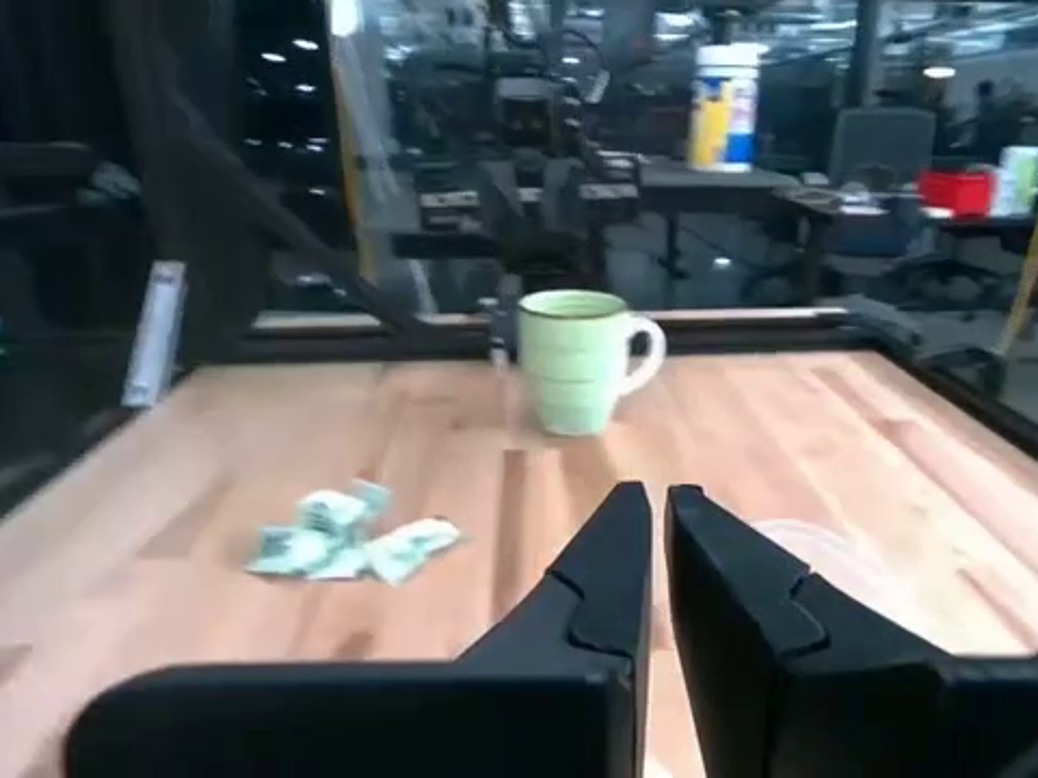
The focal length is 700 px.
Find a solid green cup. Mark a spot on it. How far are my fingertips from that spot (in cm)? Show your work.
Where the fingertips would meet: at (667, 510), depth ≈ 10.9 cm
Solid green cup: at (578, 361), depth ≈ 54.1 cm
Ahead = object depth − fingertip depth = 54.1 − 10.9 = 43.2 cm
Right of the fingertips ≈ -2.7 cm
Down from the fingertips ≈ -4.2 cm
Straight-line distance = √(ahead² + right² + down²) = √(43.2² + (-2.7)² + (-4.2)²) = 43.5 cm
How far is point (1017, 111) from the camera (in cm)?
357.8
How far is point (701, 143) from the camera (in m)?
1.349
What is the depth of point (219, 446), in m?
0.553
